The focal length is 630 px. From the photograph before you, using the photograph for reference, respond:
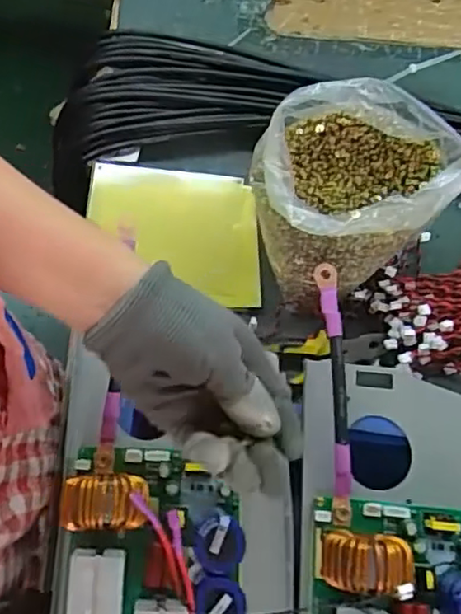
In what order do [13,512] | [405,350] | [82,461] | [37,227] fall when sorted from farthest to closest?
[405,350] → [82,461] → [13,512] → [37,227]

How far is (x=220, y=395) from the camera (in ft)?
1.19

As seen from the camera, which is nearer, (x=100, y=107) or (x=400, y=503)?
(x=400, y=503)

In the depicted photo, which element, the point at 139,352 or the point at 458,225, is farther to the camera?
the point at 458,225

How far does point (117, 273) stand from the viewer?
344 millimetres

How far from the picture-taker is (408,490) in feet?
1.69

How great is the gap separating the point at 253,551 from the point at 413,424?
15.7 cm

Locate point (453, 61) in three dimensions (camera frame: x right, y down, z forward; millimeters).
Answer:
(248, -274, 690)

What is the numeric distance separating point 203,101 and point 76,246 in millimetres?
351

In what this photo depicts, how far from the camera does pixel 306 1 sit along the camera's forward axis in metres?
0.70

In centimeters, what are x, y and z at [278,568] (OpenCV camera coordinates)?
(3.3, 18.4, 49.1)

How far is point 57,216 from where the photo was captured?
1.138ft

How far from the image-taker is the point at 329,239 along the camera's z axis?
0.54 meters

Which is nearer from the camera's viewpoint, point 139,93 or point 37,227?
point 37,227

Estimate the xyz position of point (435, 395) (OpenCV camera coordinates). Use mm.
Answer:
(162, 67, 533)

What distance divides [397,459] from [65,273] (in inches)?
14.49

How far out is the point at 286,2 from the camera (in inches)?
27.39

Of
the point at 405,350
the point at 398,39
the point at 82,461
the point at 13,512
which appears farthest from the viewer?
the point at 398,39

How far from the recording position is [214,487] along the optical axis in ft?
1.60

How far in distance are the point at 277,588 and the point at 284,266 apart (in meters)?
0.26

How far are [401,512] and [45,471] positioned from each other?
0.26 meters

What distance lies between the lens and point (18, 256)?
340 millimetres

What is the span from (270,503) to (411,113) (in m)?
0.34
